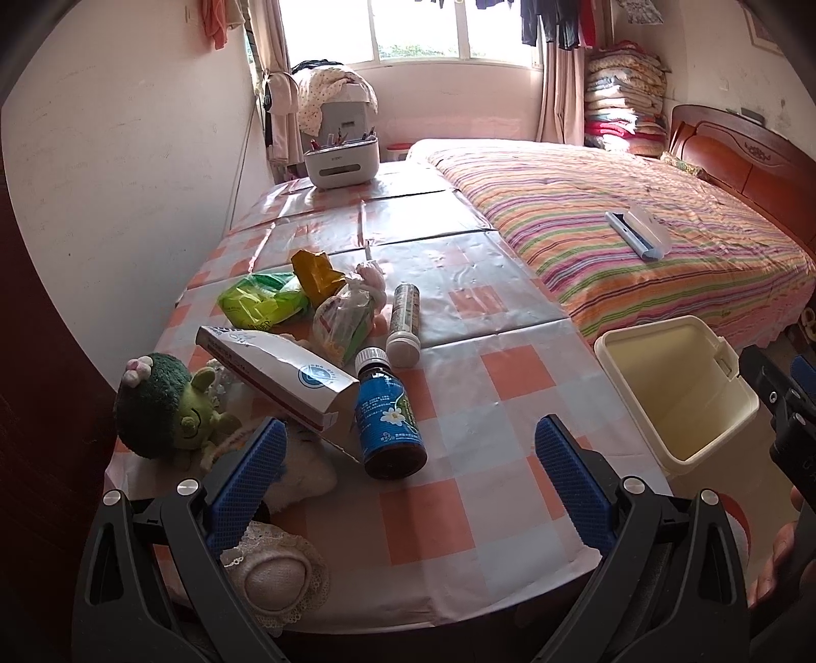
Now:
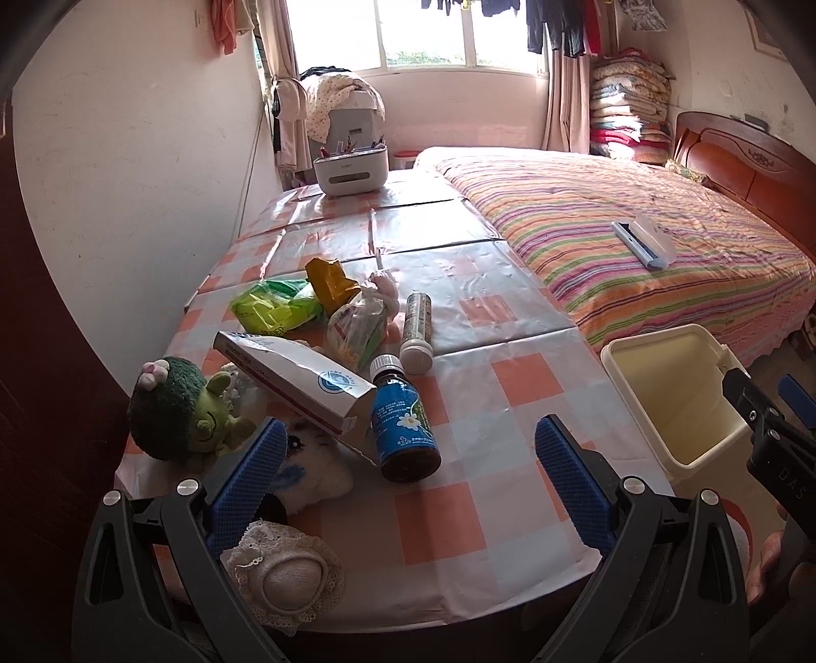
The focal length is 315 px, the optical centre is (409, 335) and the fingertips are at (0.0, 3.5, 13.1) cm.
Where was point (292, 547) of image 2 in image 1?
[274, 546]
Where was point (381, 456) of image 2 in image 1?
[364, 453]
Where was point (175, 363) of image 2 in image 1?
[159, 359]
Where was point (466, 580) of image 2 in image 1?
[454, 580]
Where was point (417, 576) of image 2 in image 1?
[403, 576]
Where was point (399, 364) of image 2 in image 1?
[385, 357]
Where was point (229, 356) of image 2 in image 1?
[211, 351]
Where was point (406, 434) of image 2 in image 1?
[389, 429]
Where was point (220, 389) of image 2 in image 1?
[205, 385]
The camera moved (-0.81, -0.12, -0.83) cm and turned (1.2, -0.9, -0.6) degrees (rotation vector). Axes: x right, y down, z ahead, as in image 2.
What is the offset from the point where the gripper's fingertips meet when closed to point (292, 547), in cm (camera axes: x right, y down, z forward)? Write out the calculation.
In image 1: (274, 546)
Lens distortion: too large to triangulate
Depth by eye ≈ 15.1 cm
Right of the camera ≈ -7.2 cm
Down from the camera ≈ 12.9 cm
From the fingertips = (right, down, depth) - fingertips = (-7.2, 12.9, 15.1) - (0.0, 3.5, 13.1) = (-7.2, 9.4, 2.0) cm
Is that point where the fingertips would close? no
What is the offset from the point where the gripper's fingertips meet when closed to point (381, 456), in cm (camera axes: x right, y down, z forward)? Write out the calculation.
In image 1: (364, 453)
Lens distortion: small
With the camera's turn undone = (364, 453) rotated by (-1.2, 0.9, 0.6) degrees = (367, 460)
Disparity in x = 367 - 381 = -14 px
Pixels from centre = 367 - 409 = -42 px
Depth = (focal length * move right - pixels from centre * move ahead) / disparity = (315 * (-0.81) - (-42) * (-0.83)) / (-14) = (-255.15 - 34.86) / (-14) = -290.01 / (-14) = 20.7 cm
Right of the camera ≈ -2.0 cm
Down from the camera ≈ 8.4 cm
From the fingertips = (right, down, depth) - fingertips = (-2.0, 8.4, 20.7) - (0.0, 3.5, 13.1) = (-2.0, 4.9, 7.6) cm
Is that point where the fingertips would close? no
